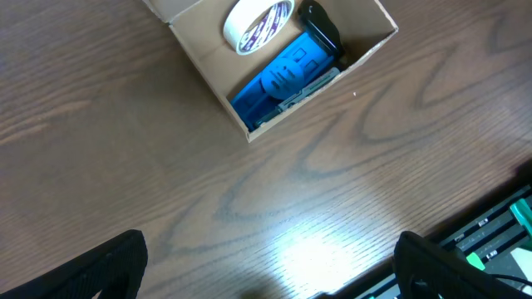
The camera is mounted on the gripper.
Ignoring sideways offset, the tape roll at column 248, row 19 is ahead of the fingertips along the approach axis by 233 mm.
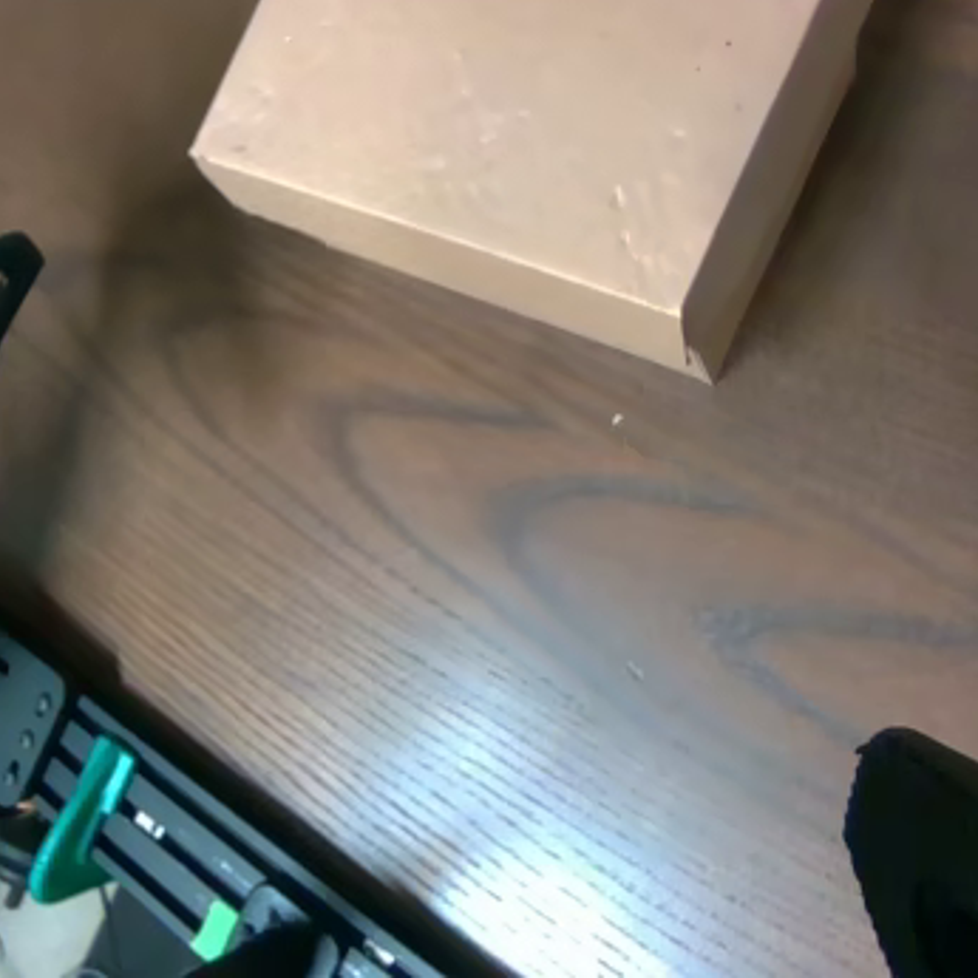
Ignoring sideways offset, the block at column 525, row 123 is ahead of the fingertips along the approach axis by 239 mm.
